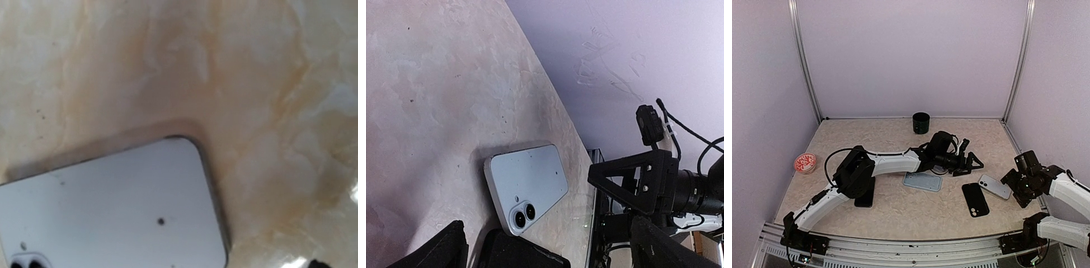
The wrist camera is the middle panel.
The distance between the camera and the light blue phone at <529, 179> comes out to 0.189 metres.
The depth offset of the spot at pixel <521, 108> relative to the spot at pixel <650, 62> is -0.112 metres.
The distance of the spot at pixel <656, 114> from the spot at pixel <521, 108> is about 0.181 metres.
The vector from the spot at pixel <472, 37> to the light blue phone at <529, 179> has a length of 0.162 metres.
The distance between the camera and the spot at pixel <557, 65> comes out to 0.404 metres.
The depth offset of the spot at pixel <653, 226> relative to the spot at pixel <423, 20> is -0.053 metres.
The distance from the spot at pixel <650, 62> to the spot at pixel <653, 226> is 0.371 metres.
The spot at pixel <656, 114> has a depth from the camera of 0.241 metres.
